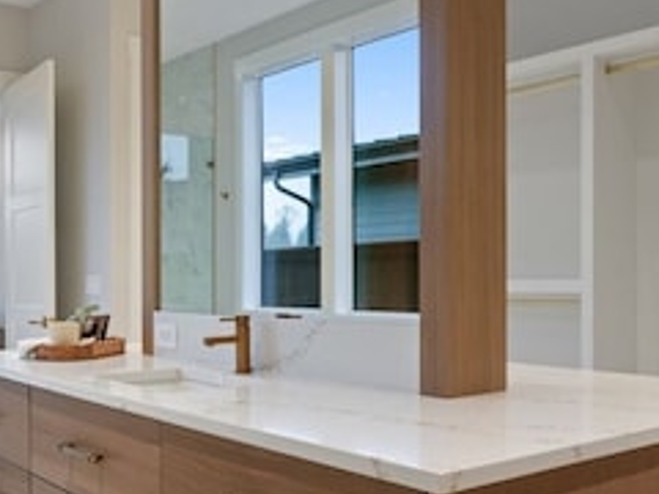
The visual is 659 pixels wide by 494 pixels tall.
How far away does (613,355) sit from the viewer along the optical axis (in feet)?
11.5

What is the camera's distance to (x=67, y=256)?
4.55 metres

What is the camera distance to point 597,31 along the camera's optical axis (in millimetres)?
3880

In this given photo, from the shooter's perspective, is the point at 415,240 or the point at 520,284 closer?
the point at 415,240

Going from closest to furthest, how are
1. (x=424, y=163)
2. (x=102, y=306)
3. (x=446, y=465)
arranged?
(x=446, y=465) < (x=424, y=163) < (x=102, y=306)

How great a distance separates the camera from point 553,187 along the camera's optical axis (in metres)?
3.94

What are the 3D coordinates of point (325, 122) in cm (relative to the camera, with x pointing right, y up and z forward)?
(-2, 32, 214)

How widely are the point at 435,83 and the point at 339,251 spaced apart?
478 mm

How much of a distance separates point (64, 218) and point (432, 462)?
3978 mm

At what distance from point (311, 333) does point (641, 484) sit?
901 mm

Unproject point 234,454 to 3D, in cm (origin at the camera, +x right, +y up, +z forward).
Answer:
(-16, -35, 131)

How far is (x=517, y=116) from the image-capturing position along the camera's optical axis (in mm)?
4046

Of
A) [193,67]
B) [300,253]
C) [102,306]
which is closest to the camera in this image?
[300,253]

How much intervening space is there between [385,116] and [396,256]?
1.09ft

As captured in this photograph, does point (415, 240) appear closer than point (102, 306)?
Yes

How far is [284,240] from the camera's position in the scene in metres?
2.21

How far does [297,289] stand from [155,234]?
2.22 ft

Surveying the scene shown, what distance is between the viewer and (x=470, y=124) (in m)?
1.79

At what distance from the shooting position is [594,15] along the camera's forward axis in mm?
3884

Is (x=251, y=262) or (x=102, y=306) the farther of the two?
(x=102, y=306)

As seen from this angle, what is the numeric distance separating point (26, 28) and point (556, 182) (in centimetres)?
336

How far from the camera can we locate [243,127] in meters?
2.41

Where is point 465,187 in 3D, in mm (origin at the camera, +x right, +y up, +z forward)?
(275, 118, 1763)
